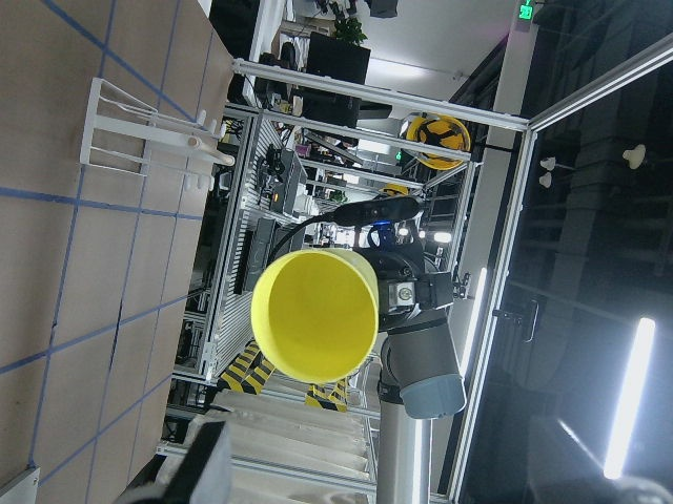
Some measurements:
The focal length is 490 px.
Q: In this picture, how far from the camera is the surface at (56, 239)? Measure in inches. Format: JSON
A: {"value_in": 29}
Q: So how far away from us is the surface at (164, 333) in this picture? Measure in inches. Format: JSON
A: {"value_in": 52}
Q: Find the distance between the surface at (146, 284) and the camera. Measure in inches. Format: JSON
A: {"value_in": 44}
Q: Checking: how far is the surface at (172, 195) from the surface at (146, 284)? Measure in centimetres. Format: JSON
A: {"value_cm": 22}
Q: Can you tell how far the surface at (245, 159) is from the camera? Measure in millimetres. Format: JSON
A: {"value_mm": 2006}
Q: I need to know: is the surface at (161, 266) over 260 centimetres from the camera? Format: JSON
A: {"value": false}
